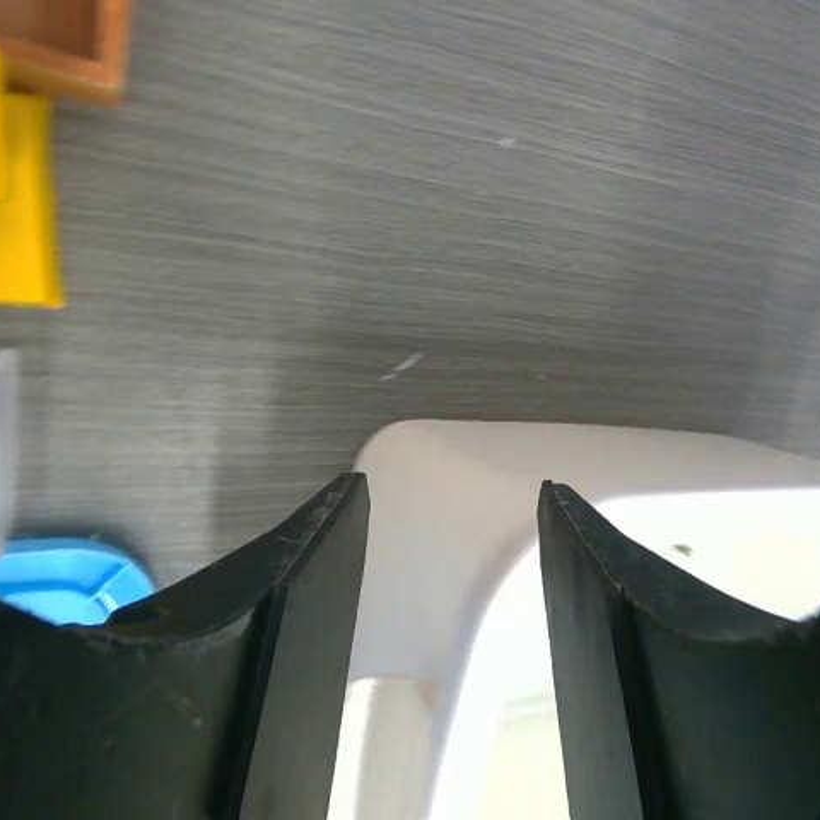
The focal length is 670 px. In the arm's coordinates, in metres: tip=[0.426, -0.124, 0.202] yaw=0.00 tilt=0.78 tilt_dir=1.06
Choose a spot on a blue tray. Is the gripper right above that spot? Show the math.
Blue tray: pixel (58, 579)
Spot straight below the gripper: (277, 368)
Error right in the image: about -0.098 m
Error up in the image: about -0.086 m
Image right, in the arm's axes = (cos(yaw), sin(yaw)) = (cos(0.00), sin(0.00)) = (1.000, 0.000)
Image up, in the arm's axes = (-sin(yaw), cos(yaw)) = (0.000, 1.000)
Move = error right * image right + error up * image up = -0.098 * (1.000, 0.000) + (-0.086) * (0.000, 1.000) = (-0.098, -0.086) m
New position = tip + move = (0.426, -0.124) + (-0.098, -0.086) = (0.328, -0.210) m
Distance to move = sqrt((-0.098)^2 + (-0.086)^2) = 0.130 m
Lined up (within 0.02 m)? 0.130 >= 0.02, so no
